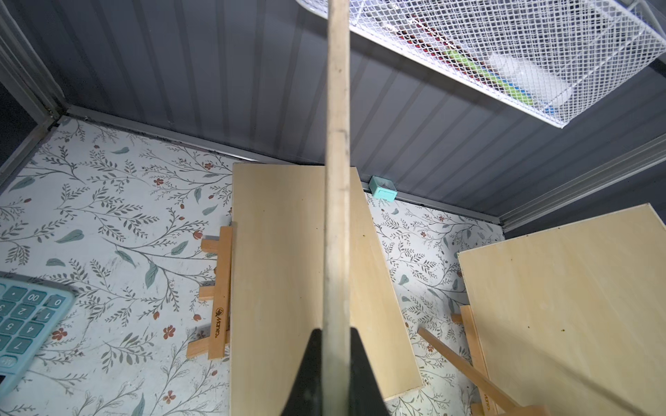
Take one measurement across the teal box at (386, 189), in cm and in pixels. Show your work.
True size ≈ 7.3 cm
Opposite edges: (369, 185), (397, 192)
Apparent size = √((397 - 369)² + (192 - 185)²) = 29 px
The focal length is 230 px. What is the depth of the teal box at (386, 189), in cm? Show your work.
Distance from the camera = focal length · true size / apparent size = 230 · 7.3 / 29 = 57.9 cm
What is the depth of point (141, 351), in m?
0.335
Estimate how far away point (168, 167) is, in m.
0.465
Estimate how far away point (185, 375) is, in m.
0.339
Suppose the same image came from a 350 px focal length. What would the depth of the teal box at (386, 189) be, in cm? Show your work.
Distance from the camera = focal length · true size / apparent size = 350 · 7.3 / 29 = 88.1 cm
